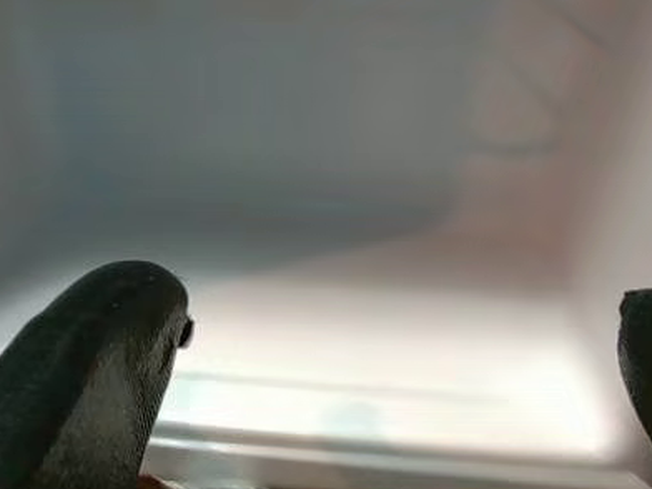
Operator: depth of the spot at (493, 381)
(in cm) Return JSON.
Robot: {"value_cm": 30.4}
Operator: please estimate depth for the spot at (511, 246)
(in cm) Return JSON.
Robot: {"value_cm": 39.5}
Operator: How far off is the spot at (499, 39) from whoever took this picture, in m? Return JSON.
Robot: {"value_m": 0.366}
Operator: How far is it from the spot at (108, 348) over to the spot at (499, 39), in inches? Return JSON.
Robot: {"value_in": 13.3}
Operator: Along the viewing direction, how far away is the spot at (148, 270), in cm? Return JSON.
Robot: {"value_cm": 9.2}
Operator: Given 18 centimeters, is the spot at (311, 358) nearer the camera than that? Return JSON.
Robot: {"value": false}
